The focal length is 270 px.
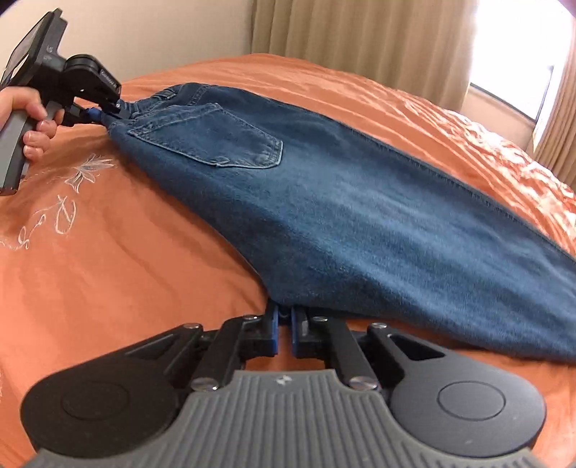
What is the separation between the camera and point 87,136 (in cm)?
26.9

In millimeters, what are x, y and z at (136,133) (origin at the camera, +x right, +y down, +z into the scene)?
(-157, -113, 226)

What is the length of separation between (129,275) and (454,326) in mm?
203

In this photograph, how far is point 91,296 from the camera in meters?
0.132

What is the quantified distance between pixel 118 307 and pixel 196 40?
1554 mm

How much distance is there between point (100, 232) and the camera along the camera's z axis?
0.170 metres

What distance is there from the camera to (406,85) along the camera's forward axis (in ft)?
3.960

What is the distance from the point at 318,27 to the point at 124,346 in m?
1.766

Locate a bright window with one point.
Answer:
(518, 61)

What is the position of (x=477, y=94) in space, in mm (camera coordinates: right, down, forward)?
(1109, -872, 1100)

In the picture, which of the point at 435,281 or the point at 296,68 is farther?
the point at 296,68

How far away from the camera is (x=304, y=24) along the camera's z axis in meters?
1.242

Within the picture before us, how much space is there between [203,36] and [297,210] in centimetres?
156.5

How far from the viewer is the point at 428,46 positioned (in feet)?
3.284

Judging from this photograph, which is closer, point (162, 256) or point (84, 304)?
point (84, 304)

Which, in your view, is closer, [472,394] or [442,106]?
[472,394]

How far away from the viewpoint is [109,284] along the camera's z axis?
14.2cm

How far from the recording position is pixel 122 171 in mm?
226
